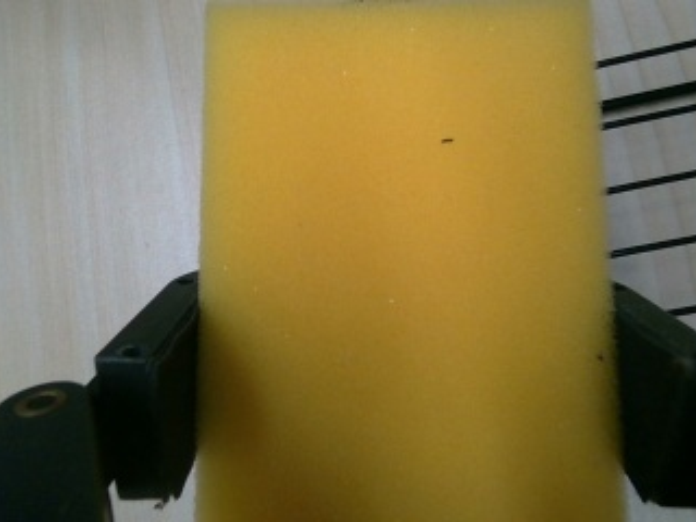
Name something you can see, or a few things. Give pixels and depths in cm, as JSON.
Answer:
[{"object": "sponge", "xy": [405, 270], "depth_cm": 7.8}]

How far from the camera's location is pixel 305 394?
7.7cm

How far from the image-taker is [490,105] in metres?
0.079

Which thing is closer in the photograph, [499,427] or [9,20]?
[499,427]

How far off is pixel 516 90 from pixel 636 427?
58 millimetres

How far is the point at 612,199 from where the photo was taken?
160mm

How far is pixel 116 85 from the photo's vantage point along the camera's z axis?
0.186 meters

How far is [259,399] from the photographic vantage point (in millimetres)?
77

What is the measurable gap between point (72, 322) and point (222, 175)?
133 mm

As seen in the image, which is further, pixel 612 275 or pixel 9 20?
pixel 9 20

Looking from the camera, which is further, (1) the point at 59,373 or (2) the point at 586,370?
(1) the point at 59,373

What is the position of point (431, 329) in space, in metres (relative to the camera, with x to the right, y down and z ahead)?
(0.014, 0.011, 0.077)

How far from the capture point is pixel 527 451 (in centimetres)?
7.6

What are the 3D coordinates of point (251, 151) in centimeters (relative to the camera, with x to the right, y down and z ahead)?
(-1.6, -1.8, 7.8)

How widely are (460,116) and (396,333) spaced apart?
3.8cm

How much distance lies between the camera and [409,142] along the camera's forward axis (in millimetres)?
78

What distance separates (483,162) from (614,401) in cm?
4.6

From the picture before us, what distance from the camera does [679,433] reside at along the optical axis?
6.6cm
